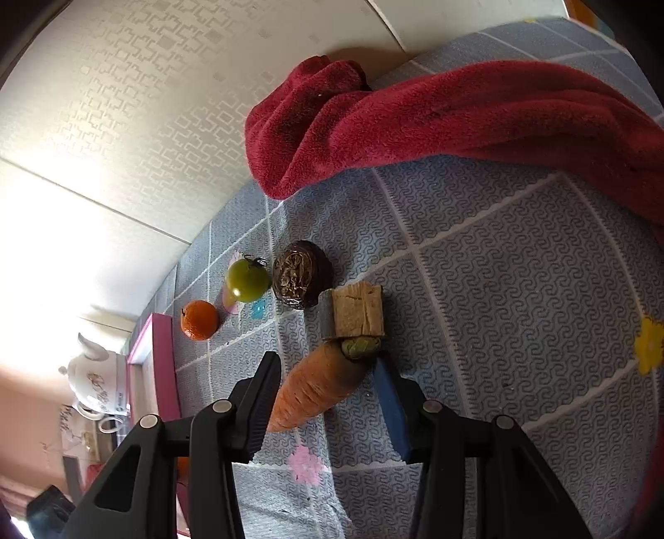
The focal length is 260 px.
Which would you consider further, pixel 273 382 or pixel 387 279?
pixel 387 279

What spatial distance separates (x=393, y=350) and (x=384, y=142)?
118 millimetres

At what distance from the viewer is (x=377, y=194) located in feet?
0.52

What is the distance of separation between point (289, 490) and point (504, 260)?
0.19 meters

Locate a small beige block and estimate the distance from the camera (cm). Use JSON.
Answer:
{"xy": [357, 313], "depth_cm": 11.6}

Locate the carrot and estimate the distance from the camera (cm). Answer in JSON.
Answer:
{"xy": [322, 384], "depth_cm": 11.3}

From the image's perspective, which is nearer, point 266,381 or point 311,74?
point 266,381

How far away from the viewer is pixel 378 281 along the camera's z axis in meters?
0.14

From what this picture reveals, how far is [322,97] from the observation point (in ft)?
0.48

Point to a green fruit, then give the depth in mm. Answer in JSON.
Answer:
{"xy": [248, 279], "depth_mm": 179}

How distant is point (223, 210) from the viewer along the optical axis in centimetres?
29.8

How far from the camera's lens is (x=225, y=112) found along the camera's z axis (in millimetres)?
205

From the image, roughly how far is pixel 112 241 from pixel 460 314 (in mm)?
444

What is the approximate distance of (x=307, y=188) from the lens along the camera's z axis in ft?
0.66

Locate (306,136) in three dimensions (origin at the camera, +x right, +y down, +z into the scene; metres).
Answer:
(-0.013, -0.103, 0.149)

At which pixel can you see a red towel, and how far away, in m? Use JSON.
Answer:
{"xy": [436, 120], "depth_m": 0.104}

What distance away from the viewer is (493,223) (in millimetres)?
108

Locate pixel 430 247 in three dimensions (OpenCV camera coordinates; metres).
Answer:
(0.055, -0.022, 0.127)

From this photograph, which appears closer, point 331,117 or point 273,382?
point 273,382

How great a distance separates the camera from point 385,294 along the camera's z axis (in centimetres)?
13.6

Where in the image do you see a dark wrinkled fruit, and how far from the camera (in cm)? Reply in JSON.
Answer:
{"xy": [302, 274], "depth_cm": 14.9}

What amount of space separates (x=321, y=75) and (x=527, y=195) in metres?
0.16
